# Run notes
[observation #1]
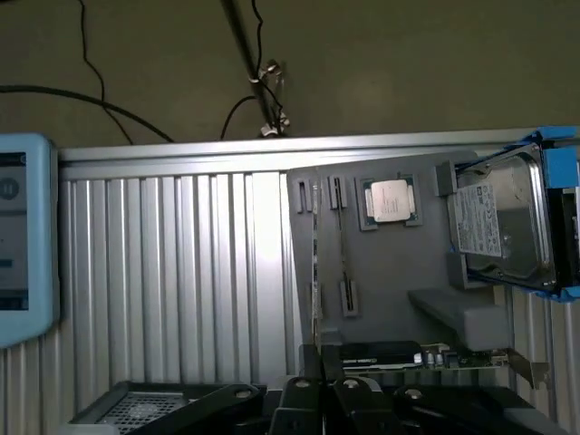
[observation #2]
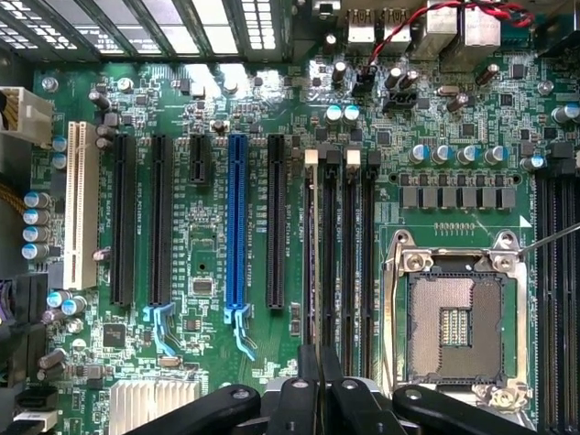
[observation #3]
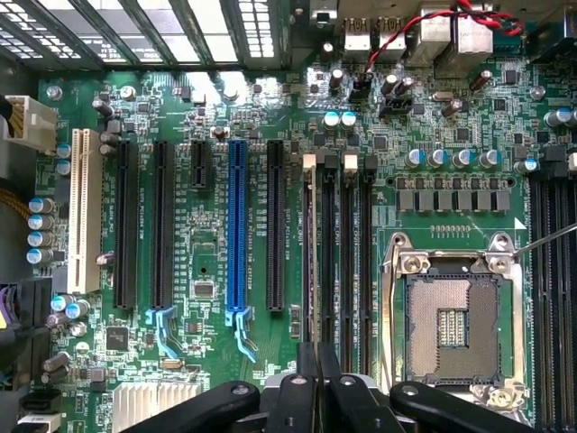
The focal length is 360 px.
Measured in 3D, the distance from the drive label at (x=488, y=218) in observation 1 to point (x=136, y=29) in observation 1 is 138.9 cm.
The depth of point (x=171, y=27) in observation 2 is 17.1 cm.
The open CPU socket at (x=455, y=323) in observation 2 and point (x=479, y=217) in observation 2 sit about 5.8 cm from each other.
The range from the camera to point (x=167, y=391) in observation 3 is 18.6 cm.
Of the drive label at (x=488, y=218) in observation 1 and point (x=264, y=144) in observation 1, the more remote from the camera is point (x=264, y=144) in observation 1.
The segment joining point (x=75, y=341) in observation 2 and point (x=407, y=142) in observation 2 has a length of 21.0 cm.
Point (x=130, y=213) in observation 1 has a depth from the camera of 40.1 cm.
